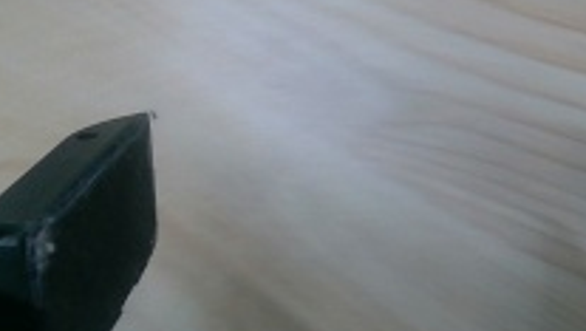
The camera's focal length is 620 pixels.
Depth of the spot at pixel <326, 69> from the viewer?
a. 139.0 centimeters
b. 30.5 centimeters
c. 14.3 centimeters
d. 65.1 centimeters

c

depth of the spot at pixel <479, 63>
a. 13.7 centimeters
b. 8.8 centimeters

a

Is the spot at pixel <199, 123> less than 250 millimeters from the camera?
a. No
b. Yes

b

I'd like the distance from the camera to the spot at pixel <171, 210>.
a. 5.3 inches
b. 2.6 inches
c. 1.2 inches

a

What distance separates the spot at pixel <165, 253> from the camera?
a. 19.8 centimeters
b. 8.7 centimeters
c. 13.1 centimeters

c

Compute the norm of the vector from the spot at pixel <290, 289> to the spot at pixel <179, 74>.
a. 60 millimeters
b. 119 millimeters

a

